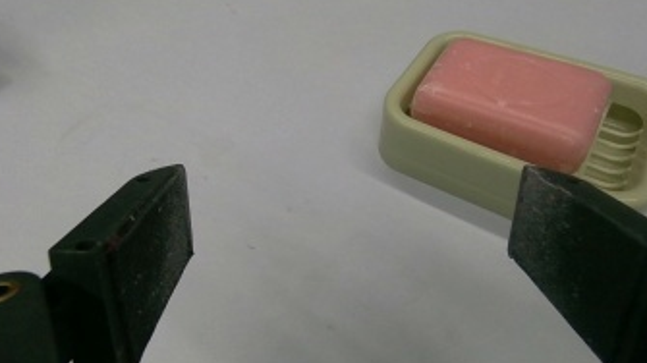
**To centre the soap dish @ [472, 170] in a zoomed-in view, which direction should the view window pan, left or right?**
Right

**If this photo were flipped left to right, which half would the pink soap bar appear in, right or left?**
Left

